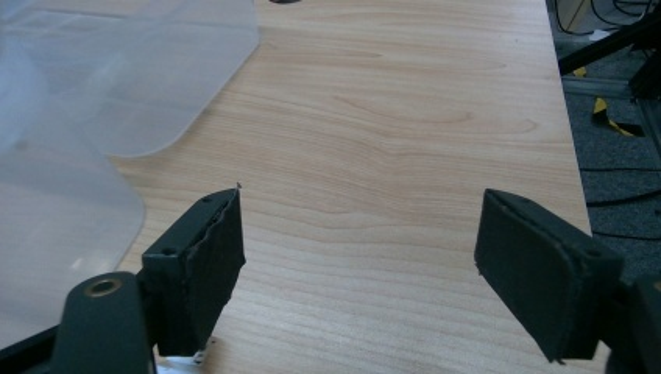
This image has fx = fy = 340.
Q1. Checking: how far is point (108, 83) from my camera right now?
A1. The camera is 28.5 cm from point (108, 83).

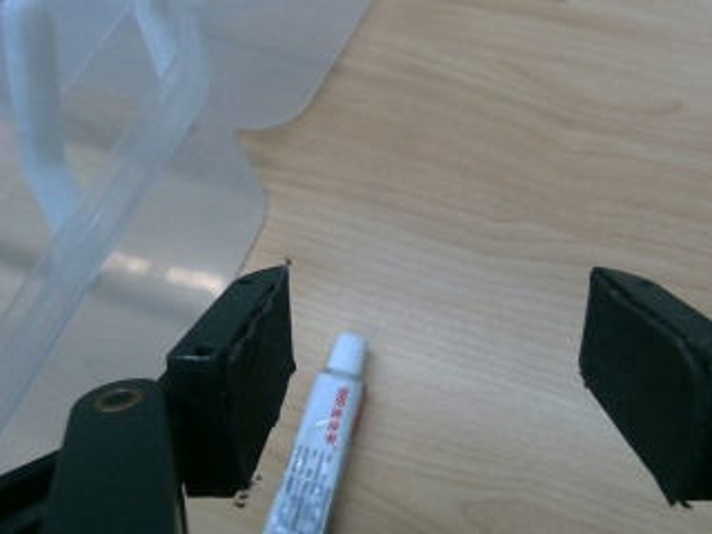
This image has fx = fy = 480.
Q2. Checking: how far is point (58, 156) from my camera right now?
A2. The camera is 27.5 cm from point (58, 156).

